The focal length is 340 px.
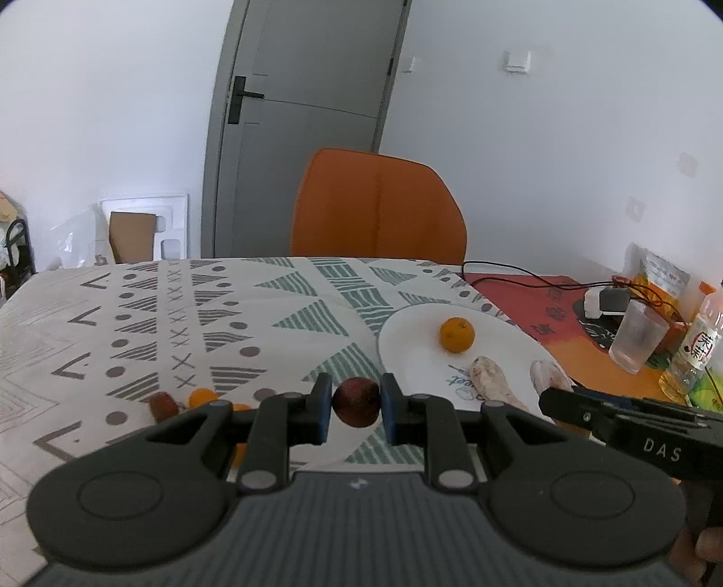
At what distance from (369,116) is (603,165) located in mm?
1227

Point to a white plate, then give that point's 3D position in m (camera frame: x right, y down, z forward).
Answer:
(406,343), at (0.048, 0.041, 0.328)

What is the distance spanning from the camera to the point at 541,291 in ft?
2.050

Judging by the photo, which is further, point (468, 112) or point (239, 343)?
point (468, 112)

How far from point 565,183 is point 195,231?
1.550 metres

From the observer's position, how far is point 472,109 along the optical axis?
106.0cm

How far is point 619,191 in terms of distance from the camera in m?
0.629

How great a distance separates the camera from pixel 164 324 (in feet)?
0.974

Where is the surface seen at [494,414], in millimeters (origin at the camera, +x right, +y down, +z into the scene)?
(40, 33, 90)

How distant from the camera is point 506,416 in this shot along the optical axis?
88 mm

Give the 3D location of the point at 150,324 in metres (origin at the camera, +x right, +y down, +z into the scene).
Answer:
(-0.211, 0.023, 0.294)

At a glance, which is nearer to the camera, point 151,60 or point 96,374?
point 96,374

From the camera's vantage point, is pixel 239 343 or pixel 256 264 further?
pixel 256 264

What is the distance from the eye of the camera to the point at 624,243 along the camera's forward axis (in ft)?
2.101

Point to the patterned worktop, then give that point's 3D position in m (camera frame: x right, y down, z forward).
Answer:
(190,316), at (-0.175, 0.015, 0.318)

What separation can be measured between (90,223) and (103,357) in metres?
1.310

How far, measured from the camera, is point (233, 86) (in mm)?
1207

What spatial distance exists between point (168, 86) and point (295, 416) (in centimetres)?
161.2

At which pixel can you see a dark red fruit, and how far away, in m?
(356,400), 0.130 m

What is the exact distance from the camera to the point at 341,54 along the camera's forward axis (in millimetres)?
1316
